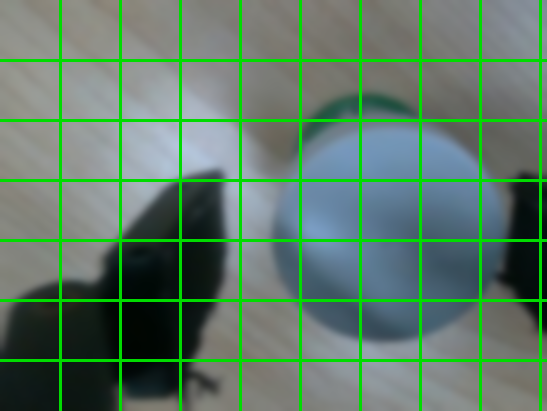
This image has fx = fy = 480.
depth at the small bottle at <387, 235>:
3.2 in
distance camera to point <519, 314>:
5.6 in
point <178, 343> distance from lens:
2.9 in
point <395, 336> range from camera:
3.5 in
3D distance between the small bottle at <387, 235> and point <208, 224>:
1.3 in
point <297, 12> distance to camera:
4.7 in
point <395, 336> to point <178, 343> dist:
1.6 in
